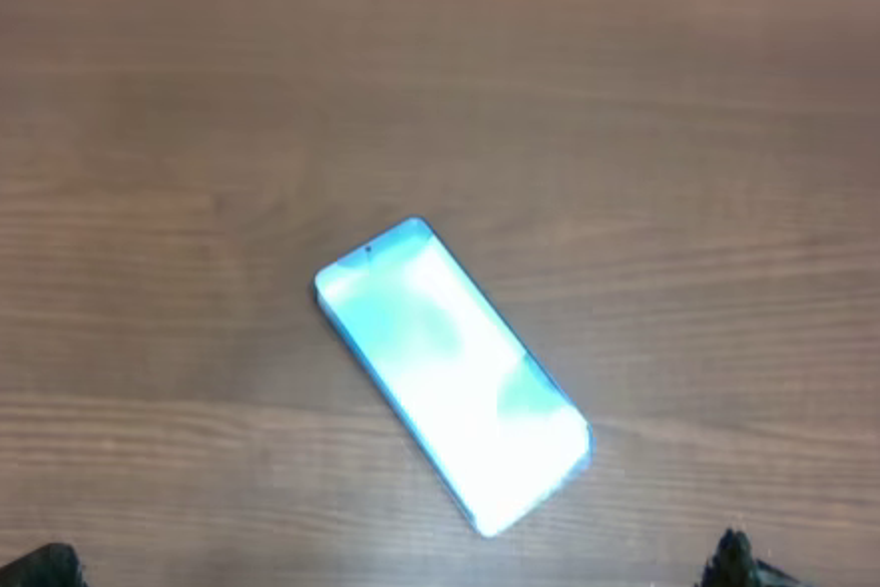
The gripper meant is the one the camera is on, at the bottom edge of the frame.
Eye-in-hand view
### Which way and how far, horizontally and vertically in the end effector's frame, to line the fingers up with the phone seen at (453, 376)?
Shift 1.0 inches to the right and 3.4 inches down.

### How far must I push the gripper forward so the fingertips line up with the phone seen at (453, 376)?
That'd be 8.7 inches.

